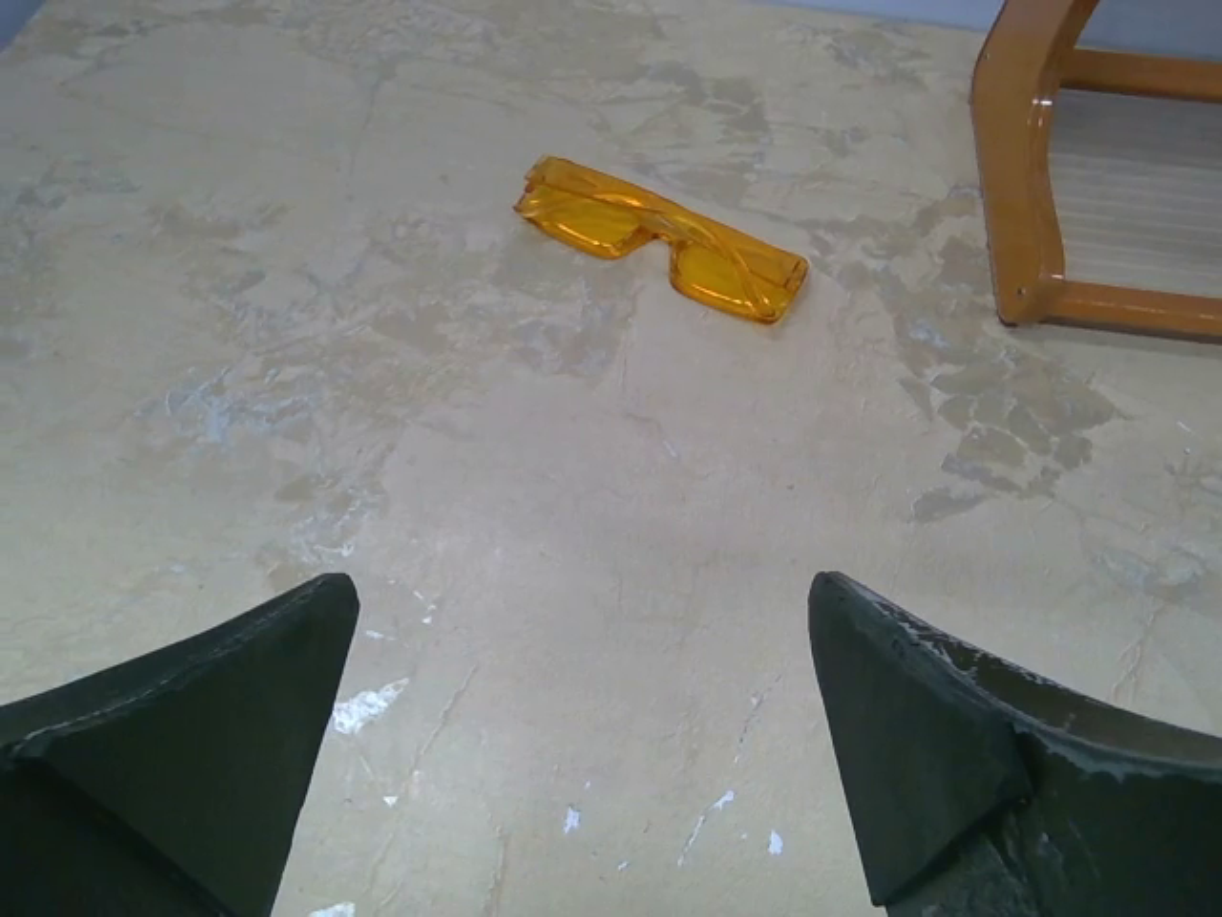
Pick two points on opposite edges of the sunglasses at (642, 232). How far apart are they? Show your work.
Actual size ≈ 14.5 cm
Edges: (526, 182), (794, 299)
Apparent size = √((794 − 526)² + (299 − 182)²) = 292 px
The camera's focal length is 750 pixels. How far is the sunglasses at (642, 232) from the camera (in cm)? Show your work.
Distance = focal length × actual size ÷ apparent size = 750 × 14.5 ÷ 292 = 37.2 cm
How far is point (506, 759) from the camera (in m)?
0.267
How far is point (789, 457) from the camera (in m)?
0.323
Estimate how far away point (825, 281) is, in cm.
36.6
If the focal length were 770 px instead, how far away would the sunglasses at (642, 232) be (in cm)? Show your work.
Distance = focal length × actual size ÷ apparent size = 770 × 14.5 ÷ 292 = 38.2 cm
